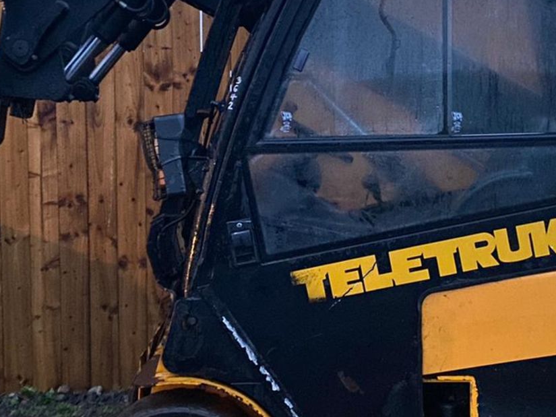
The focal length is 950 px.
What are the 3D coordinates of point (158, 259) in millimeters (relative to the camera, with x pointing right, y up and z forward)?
(-492, -212, 3973)

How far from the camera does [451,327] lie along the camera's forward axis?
357 cm

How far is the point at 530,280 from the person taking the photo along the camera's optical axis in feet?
11.6

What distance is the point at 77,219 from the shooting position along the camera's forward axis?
611 cm

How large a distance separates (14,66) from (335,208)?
1.45m

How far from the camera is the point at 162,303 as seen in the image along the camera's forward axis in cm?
597

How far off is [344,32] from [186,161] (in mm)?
819

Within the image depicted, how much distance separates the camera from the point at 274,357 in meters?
3.64

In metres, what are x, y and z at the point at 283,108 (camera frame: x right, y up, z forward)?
(0.02, 0.38, 3.60)

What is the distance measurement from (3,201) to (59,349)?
3.34 feet

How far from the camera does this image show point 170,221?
393 cm

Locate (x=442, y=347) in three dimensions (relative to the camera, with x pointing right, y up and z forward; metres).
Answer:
(0.63, -0.53, 3.58)

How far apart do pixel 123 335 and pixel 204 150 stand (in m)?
2.61

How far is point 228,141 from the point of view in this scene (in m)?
3.61

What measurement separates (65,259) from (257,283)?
2.83 m

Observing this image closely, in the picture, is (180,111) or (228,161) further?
(180,111)

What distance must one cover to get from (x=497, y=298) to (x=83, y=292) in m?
3.35

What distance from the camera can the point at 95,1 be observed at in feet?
12.6

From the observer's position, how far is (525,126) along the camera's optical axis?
3.55 meters

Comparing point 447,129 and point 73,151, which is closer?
point 447,129

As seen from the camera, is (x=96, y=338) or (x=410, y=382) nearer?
(x=410, y=382)
